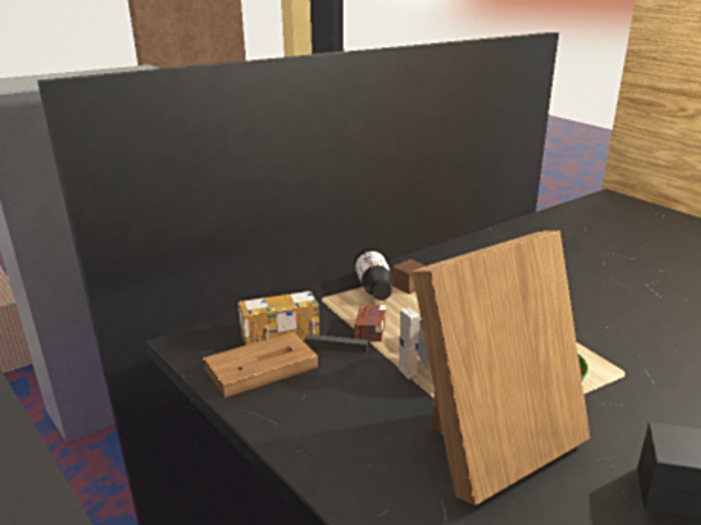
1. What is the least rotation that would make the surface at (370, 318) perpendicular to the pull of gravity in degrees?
2
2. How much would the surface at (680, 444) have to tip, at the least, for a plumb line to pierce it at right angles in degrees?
0
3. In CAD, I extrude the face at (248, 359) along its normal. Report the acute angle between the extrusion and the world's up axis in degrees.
0
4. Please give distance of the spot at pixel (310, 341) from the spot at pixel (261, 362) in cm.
8.6
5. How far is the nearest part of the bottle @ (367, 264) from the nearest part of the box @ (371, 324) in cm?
4.0
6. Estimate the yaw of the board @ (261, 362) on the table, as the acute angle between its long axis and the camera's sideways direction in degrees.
30
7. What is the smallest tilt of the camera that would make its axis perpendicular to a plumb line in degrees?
25
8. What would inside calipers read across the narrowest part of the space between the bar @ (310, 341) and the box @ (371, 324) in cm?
1.4
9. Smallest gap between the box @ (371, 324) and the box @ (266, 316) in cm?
4.9
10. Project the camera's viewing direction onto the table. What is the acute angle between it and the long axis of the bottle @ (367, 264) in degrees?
9
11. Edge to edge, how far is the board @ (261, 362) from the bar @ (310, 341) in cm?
0.9
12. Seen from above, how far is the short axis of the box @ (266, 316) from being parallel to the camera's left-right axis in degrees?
73
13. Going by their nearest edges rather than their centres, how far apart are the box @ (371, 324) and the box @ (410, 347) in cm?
7.1
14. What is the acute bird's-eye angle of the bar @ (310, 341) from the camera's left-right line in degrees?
12
